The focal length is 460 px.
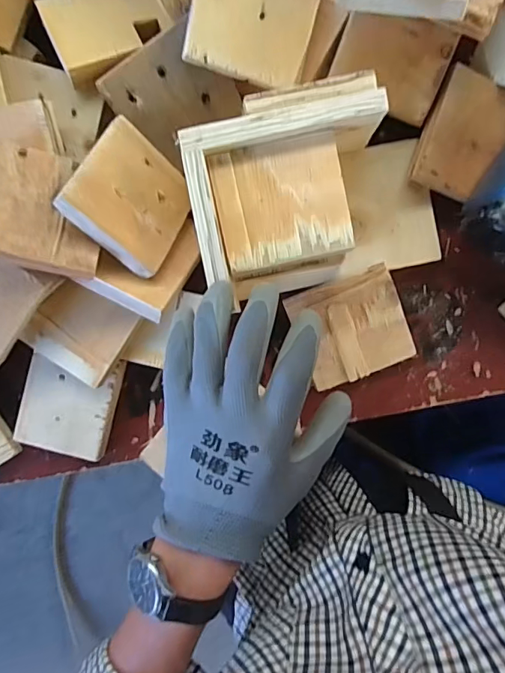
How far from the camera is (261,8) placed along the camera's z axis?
33.8 cm

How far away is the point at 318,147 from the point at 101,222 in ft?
0.53

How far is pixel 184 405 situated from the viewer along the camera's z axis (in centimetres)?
31.0

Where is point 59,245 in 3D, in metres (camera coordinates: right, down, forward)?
(-0.136, -0.064, 0.327)

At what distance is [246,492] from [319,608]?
108 millimetres

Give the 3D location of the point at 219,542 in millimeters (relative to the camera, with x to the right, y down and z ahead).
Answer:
(-21, 131, 294)

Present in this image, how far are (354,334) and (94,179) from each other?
23.4 cm

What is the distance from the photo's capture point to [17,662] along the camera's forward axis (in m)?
1.08

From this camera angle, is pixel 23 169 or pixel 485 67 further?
pixel 485 67

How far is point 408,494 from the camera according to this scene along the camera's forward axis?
1.439 ft

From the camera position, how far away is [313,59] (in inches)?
14.24

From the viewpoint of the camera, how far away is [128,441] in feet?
1.38

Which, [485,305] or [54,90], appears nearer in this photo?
[54,90]

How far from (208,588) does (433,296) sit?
0.964 ft

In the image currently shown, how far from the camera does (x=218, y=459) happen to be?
0.963 feet

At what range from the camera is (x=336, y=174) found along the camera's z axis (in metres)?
0.33

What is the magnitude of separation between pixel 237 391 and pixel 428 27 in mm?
308

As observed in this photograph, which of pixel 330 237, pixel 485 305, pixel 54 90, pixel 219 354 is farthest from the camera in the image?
pixel 485 305

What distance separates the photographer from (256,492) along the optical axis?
11.44 inches

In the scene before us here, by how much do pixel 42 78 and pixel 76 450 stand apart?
0.30 m

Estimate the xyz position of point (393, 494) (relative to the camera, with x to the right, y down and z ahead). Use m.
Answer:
(0.134, 0.149, 0.440)

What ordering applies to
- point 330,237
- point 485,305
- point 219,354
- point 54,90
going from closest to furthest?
point 219,354 → point 330,237 → point 54,90 → point 485,305

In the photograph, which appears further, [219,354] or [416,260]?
[416,260]
